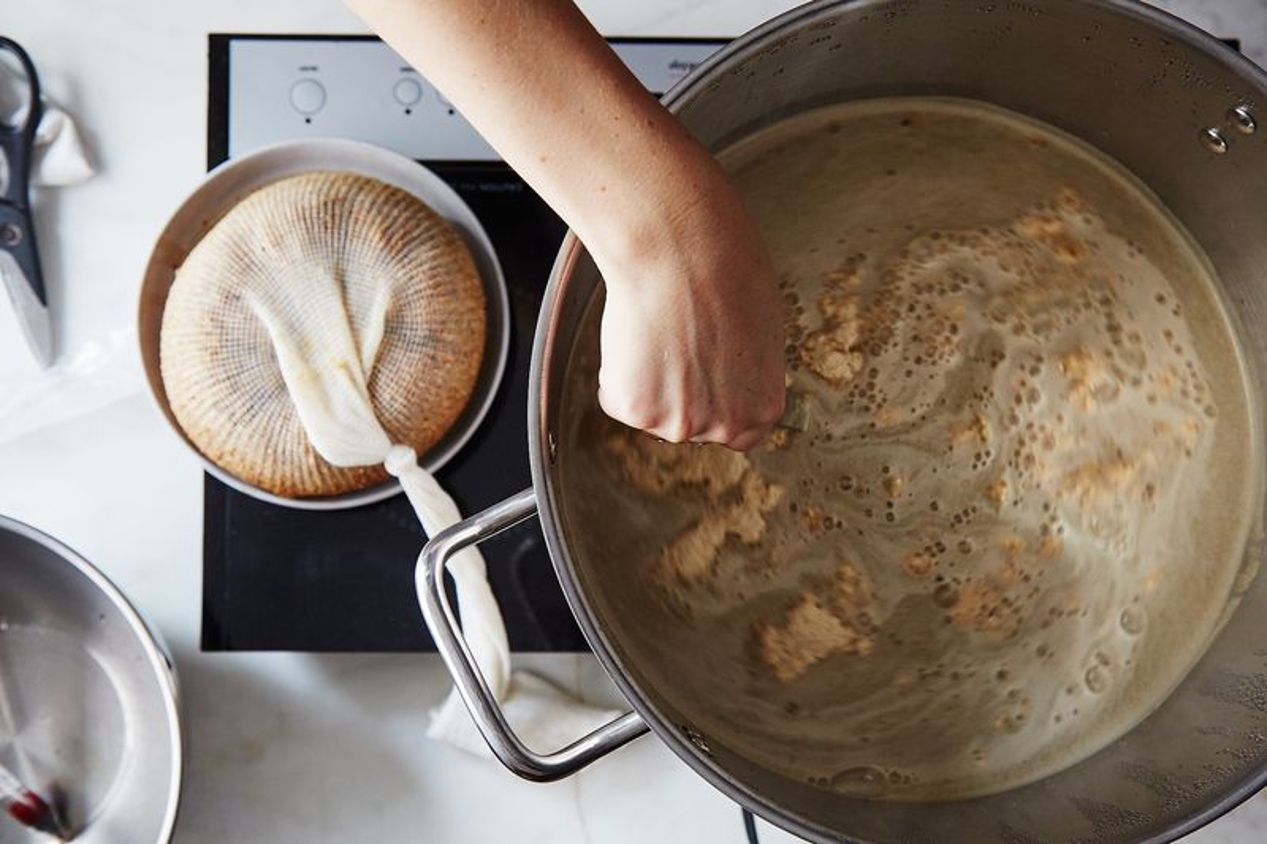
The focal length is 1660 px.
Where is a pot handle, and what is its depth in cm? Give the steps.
Location: (471, 670)
Edge pixels: (442, 531), (559, 778)
Span in the image = sqrt((559 - 442)^2 + (778 - 531)^2) = 273 px
Actual span ≈ 13.0 cm
Depth = focal length * actual span / span in the image = 1660 * 13.0 / 273 = 79.0 cm
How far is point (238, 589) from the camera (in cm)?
92.8
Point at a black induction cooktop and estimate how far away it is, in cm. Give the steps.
Location: (493, 466)
Edge pixels: (369, 646), (407, 67)
Span in the image = sqrt((407 - 369)^2 + (646 - 67)^2) = 580 px
Actual span ≈ 32.7 cm
Depth = focal length * actual span / span in the image = 1660 * 32.7 / 580 = 93.6 cm
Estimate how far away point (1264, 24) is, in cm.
97.4
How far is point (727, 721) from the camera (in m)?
0.837
